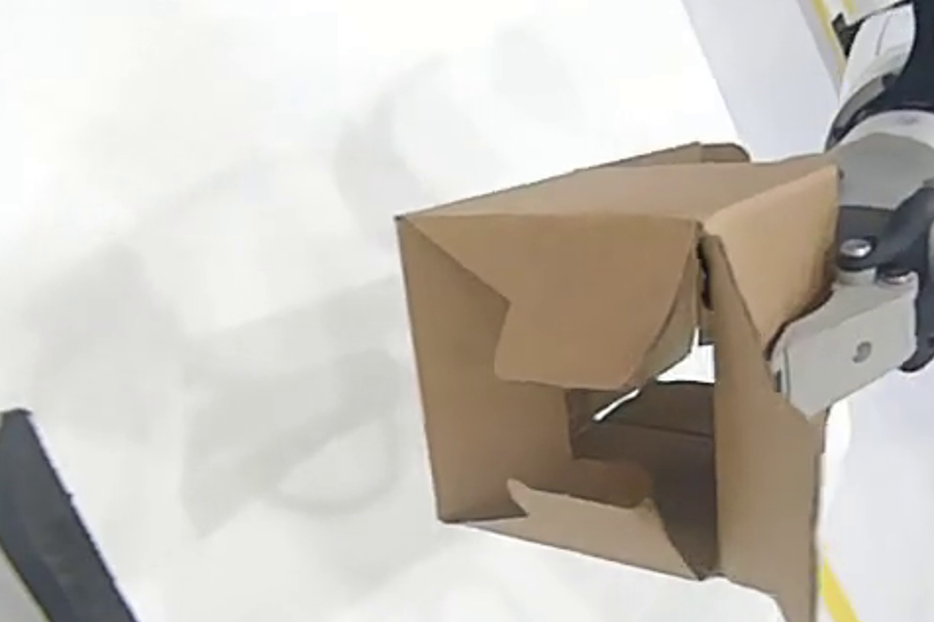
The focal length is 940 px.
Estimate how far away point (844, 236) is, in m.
0.24
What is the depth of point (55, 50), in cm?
28.0
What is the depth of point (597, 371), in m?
0.20
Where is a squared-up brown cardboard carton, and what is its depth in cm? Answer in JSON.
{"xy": [550, 328], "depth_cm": 20.3}
